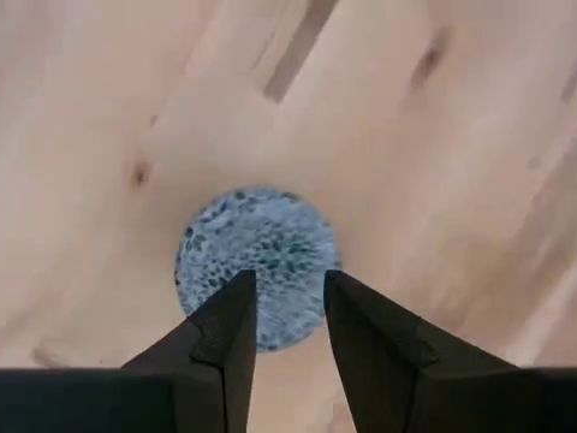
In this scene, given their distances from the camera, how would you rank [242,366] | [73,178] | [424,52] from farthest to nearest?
[424,52] > [73,178] > [242,366]

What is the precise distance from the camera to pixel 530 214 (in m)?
0.205

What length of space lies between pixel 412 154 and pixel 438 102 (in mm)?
27

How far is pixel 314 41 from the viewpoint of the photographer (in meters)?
0.178

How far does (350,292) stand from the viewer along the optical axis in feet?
0.295

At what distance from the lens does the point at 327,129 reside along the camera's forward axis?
18.2 centimetres

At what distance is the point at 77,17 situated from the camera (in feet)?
0.519

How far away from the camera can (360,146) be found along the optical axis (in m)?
0.186

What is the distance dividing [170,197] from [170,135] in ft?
0.091

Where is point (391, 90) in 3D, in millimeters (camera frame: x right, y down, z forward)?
(48, -59, 186)

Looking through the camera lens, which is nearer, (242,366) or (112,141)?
(242,366)

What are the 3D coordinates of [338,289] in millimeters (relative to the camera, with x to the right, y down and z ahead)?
(12, 17, 93)

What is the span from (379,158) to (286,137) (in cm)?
4.5

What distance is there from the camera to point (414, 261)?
0.195 m

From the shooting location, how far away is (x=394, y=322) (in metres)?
0.074

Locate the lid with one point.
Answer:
[290, 248]

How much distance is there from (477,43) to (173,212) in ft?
0.538
